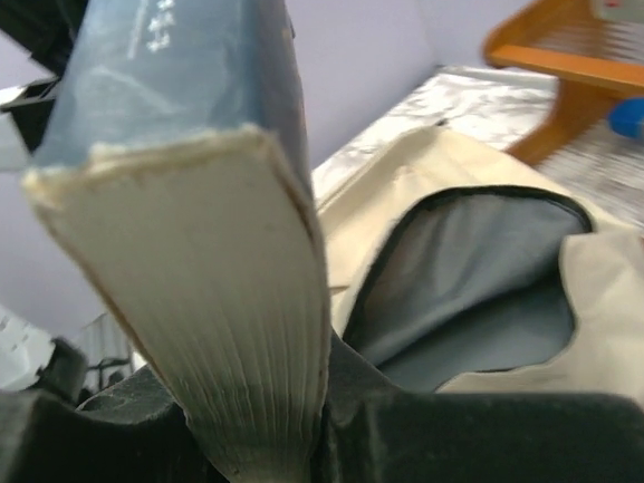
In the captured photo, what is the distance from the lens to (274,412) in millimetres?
75

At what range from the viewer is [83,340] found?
0.830 metres

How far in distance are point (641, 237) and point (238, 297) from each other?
0.458m

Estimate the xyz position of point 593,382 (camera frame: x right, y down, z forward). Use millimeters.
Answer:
(187, 97, 346)

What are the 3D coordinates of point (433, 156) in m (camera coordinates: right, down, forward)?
(0.129, -0.099, 0.579)

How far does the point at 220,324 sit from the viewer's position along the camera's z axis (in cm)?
5.9

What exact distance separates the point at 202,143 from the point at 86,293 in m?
0.891

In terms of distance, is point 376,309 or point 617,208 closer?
point 376,309

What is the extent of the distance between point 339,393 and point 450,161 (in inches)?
20.75

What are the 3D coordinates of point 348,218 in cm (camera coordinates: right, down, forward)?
(3.1, -2.8, 59.1)

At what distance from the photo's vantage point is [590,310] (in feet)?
1.207

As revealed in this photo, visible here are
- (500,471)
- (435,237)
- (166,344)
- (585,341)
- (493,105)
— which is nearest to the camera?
(500,471)

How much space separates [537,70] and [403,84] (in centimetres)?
50.4

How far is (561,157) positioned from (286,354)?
0.599m

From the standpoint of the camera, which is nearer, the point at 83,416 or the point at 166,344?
the point at 83,416

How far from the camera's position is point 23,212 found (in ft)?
2.405

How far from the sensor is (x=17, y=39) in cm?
33.6

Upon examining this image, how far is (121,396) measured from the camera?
0.240 feet

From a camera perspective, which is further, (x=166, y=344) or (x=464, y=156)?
(x=464, y=156)

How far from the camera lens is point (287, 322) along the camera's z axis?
61 millimetres

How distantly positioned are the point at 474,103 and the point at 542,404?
790 mm

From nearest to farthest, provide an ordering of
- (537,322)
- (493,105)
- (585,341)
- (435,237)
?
1. (585,341)
2. (537,322)
3. (435,237)
4. (493,105)

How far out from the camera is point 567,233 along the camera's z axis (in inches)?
16.40
